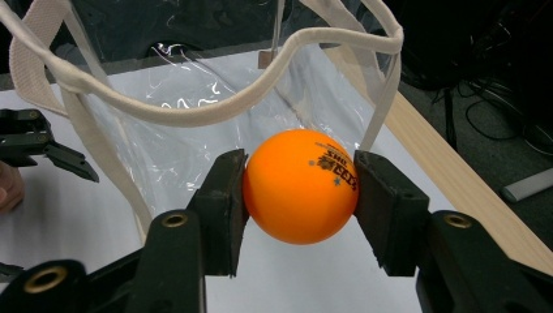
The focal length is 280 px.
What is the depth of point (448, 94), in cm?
148.6
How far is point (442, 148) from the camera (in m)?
0.438
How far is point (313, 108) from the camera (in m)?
0.421
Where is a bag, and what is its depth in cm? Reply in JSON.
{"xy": [210, 91], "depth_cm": 40.2}
